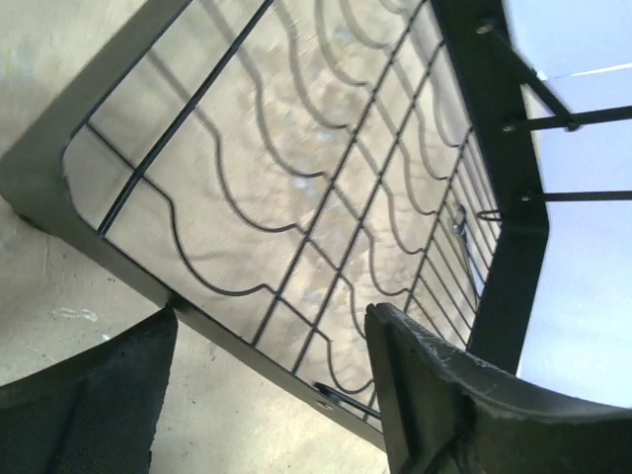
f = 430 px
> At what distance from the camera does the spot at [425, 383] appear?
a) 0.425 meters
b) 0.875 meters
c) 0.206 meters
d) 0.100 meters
d
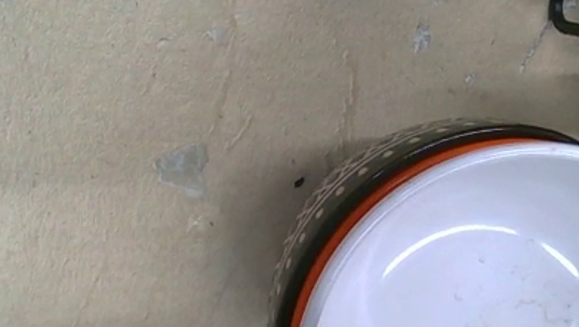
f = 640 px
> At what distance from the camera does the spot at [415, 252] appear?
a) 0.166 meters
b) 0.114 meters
a
